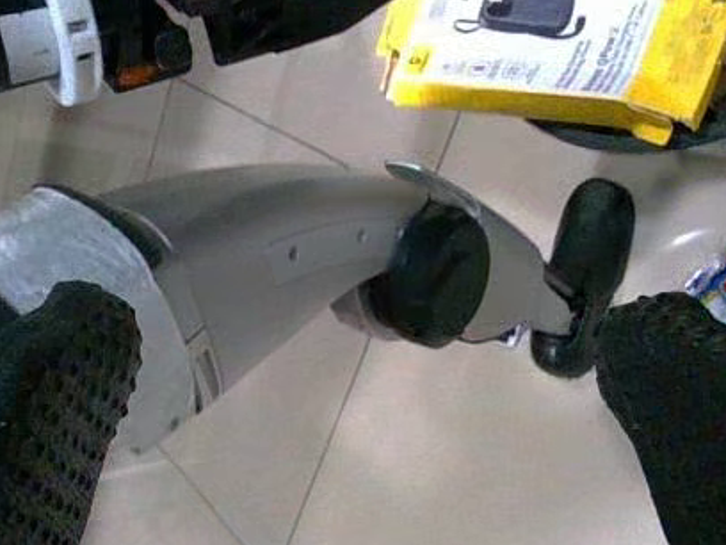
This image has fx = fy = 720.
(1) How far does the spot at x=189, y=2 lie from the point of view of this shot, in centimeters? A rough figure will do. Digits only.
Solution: 21
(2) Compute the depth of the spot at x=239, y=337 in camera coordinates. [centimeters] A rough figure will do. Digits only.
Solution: 26
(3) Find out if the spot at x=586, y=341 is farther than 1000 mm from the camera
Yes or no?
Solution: No
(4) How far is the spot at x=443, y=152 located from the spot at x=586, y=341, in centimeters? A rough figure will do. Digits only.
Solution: 24
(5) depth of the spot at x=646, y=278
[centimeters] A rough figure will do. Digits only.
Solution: 64
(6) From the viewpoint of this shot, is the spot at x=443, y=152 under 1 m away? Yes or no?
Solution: Yes
